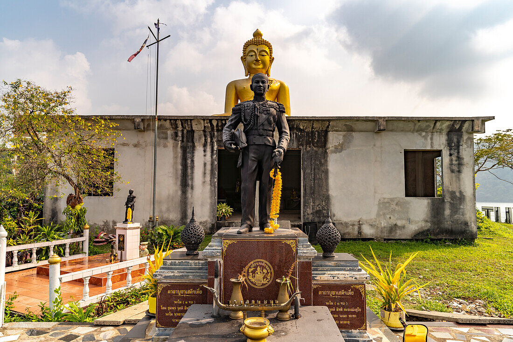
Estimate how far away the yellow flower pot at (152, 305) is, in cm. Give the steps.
Edge pixels: (152, 296), (151, 314)
True size ~ 26.3 cm
Apparent size = sqrt((152 - 151)**2 + (314 - 296)**2) = 18 px
Focal length ~ 310 px
Depth = focal length * true size / apparent size = 310 * 26.3 / 18 = 452.9 cm
